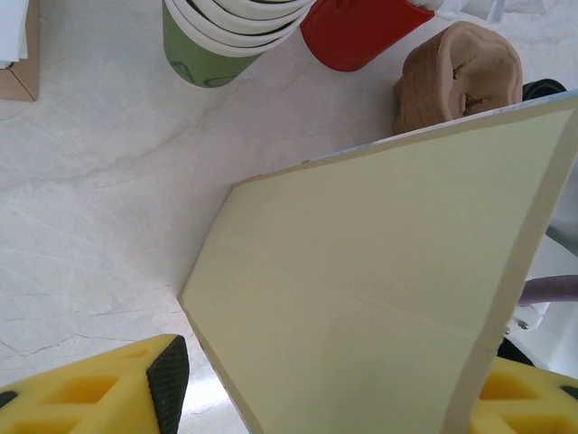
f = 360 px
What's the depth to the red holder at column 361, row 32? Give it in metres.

0.291 metres.

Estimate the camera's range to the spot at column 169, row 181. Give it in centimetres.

29.2 centimetres.

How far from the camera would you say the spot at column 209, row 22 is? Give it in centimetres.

18.3 centimetres.

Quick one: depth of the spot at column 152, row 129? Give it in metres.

0.287 metres.

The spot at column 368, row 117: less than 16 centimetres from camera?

No.

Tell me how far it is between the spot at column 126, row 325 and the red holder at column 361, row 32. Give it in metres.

0.305 metres.

